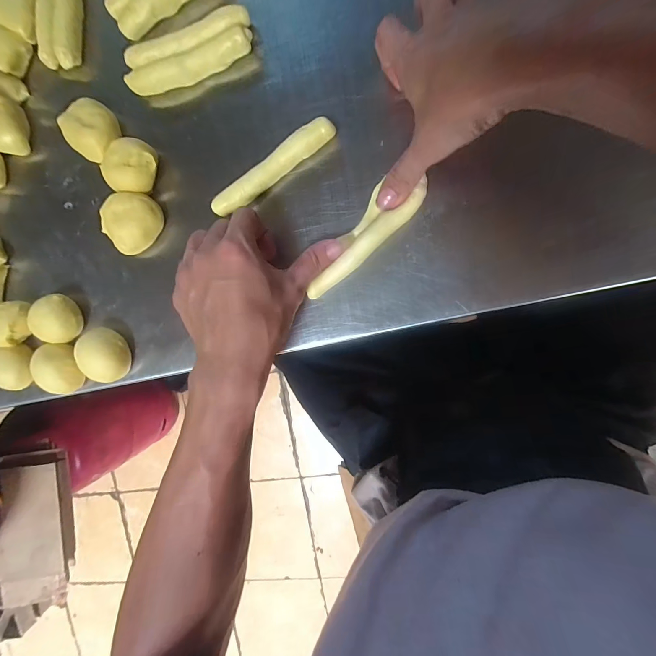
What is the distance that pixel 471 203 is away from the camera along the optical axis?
246mm

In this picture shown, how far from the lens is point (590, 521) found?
0.724 feet

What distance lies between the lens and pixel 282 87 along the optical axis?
10.16 inches

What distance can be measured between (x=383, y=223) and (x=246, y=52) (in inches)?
6.63

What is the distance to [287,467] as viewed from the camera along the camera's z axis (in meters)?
1.223

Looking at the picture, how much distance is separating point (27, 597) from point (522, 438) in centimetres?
105.6

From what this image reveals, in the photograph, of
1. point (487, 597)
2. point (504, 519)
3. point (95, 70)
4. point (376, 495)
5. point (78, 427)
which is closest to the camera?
point (487, 597)

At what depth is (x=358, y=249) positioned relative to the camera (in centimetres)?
24.9

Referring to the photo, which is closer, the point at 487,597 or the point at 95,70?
the point at 487,597

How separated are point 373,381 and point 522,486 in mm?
226

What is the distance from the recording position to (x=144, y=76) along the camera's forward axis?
10.45 inches

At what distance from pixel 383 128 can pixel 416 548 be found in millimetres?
310

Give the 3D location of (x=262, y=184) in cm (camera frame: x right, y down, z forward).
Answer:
(-5.1, -11.2, 25.7)

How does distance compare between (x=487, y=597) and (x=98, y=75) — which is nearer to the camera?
(x=487, y=597)

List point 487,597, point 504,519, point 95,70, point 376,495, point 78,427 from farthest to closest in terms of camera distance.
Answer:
1. point 78,427
2. point 376,495
3. point 95,70
4. point 504,519
5. point 487,597

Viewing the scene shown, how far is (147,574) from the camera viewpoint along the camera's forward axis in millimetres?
208

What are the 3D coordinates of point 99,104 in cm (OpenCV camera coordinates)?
(-18.8, -18.4, 27.2)

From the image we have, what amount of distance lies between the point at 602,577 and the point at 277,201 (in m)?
0.325

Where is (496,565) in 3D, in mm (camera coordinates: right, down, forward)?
(111, 156, 217)

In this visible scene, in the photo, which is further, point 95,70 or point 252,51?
point 95,70

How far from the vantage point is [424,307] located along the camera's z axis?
0.843 feet

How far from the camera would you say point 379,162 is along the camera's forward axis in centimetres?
25.1

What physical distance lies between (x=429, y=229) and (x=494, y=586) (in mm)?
241
